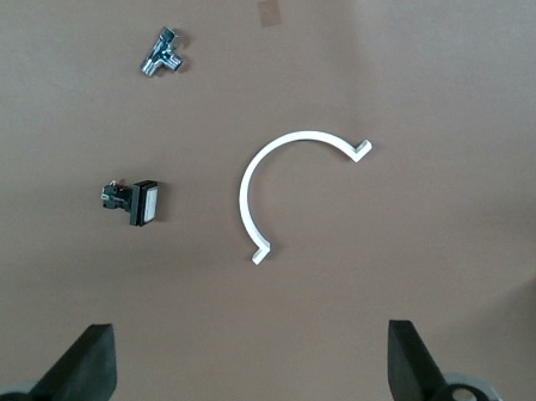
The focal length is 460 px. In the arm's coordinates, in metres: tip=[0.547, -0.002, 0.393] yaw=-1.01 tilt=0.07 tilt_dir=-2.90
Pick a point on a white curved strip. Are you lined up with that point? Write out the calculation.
White curved strip: pixel (258, 161)
Spot straight below the gripper: (281, 157)
Error right in the image ~ -0.029 m
Error up in the image ~ -0.004 m
Image right, in the arm's axes = (cos(yaw), sin(yaw)) = (cos(-1.01), sin(-1.01)) = (0.532, -0.847)
Image up, in the arm's axes = (-sin(yaw), cos(yaw)) = (0.847, 0.532)
Move = error right * image right + error up * image up = -0.029 * (0.532, -0.847) + (-0.004) * (0.847, 0.532) = (-0.019, 0.022) m
New position = tip + move = (0.547, -0.002) + (-0.019, 0.022) = (0.528, 0.020) m
Distance to move = sqrt((-0.019)**2 + 0.022**2) = 0.029 m
Lined up (within 0.02 m)? 0.029 >= 0.02, so no
